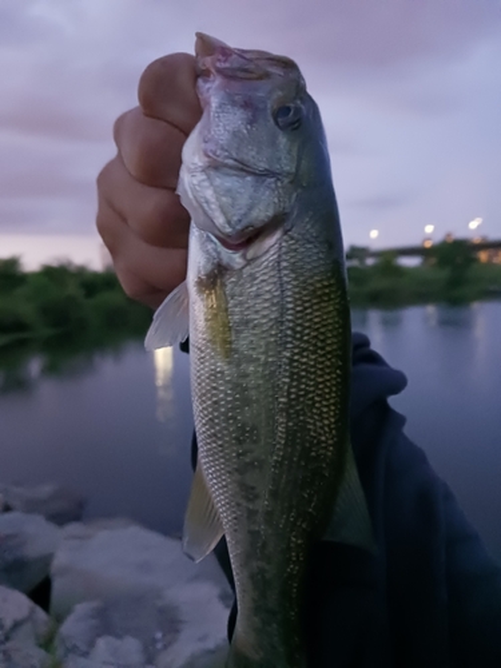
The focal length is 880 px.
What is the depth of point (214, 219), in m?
0.840
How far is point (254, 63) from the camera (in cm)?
86.6
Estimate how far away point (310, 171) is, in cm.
85.3
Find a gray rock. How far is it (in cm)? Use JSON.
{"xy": [123, 567], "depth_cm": 251.6}
